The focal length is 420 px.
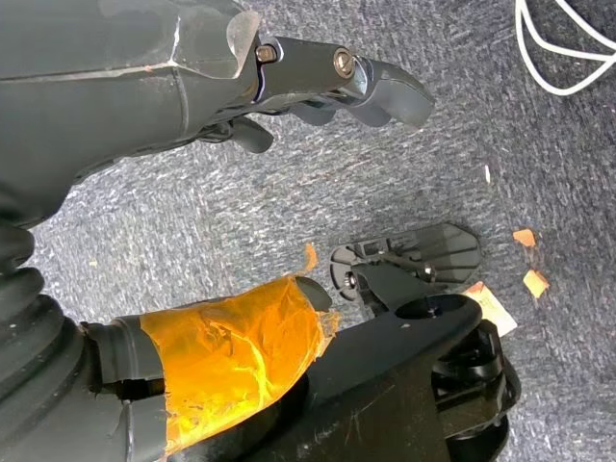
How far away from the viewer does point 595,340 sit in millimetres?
484

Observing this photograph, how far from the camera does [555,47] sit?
1.498 feet

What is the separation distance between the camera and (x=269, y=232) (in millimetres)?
651

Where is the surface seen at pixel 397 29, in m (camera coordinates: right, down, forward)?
(0.115, -0.257, 0.529)

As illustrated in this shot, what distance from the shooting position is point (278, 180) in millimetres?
631

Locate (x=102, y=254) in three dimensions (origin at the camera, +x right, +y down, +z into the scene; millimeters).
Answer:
(-395, 46, 809)

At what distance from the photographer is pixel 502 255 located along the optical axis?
51.3cm

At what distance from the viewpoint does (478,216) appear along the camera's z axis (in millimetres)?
519

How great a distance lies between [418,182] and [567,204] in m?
0.176

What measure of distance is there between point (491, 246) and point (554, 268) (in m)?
0.076

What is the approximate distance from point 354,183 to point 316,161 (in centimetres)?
6.6

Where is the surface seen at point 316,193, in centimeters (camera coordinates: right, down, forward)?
(1.2, -5.4, 60.9)

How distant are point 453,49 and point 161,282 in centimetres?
60.0

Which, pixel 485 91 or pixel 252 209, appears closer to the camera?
pixel 485 91

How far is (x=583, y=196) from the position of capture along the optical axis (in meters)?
0.467

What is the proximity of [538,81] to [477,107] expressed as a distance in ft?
0.228

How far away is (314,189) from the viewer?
60.9 centimetres

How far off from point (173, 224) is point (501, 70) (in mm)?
551

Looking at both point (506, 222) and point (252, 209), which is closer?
point (506, 222)

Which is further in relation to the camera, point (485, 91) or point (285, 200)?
point (285, 200)

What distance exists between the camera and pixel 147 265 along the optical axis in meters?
0.766
